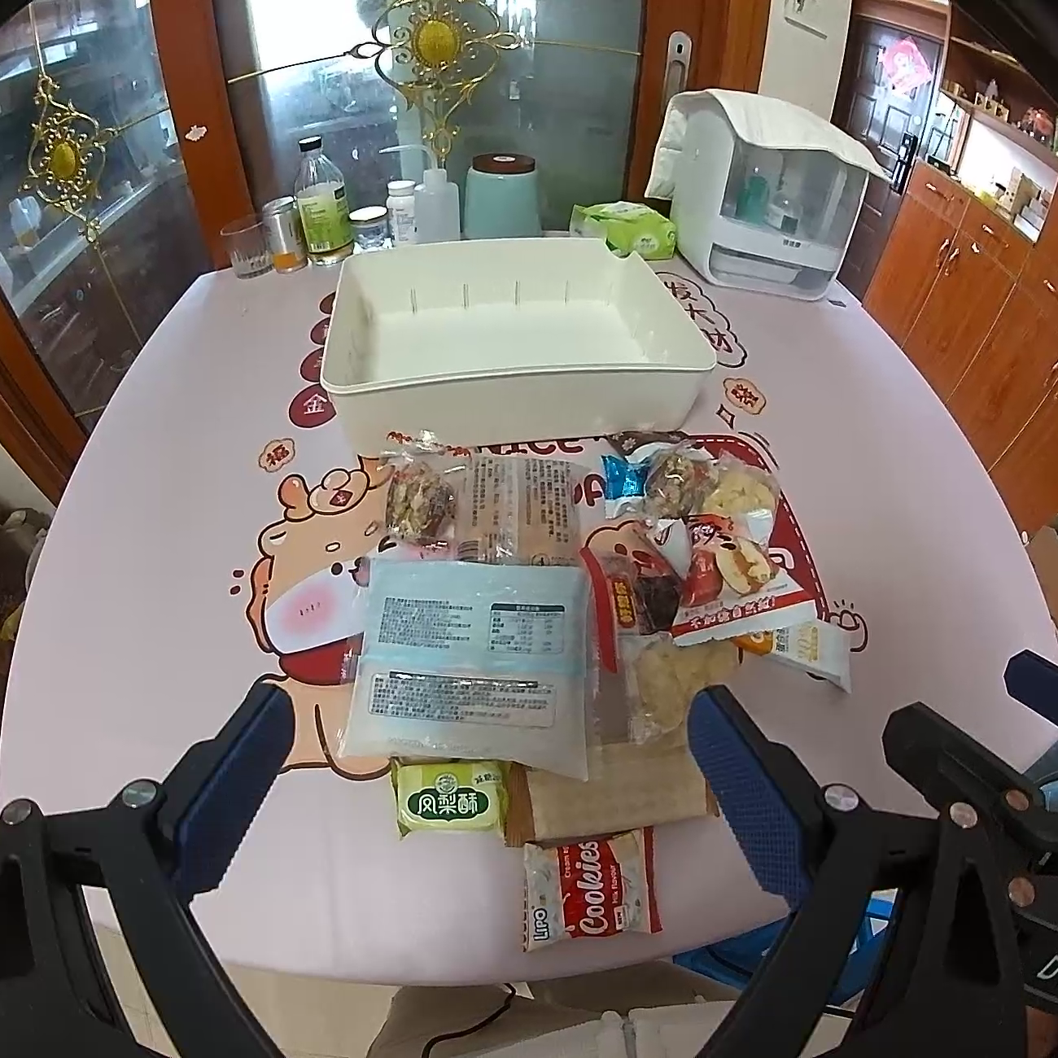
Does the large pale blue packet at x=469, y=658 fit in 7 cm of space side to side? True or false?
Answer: false
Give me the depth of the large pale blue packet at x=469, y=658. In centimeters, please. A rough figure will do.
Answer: Around 28 cm.
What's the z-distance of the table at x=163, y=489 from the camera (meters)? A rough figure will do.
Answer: 0.40 m from the camera.
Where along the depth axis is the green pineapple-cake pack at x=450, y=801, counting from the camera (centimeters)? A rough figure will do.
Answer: 26 cm.
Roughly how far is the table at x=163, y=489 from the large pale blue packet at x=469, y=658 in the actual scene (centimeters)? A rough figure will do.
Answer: ~34 cm
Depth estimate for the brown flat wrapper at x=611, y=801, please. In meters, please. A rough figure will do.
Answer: Somewhere near 0.26 m.
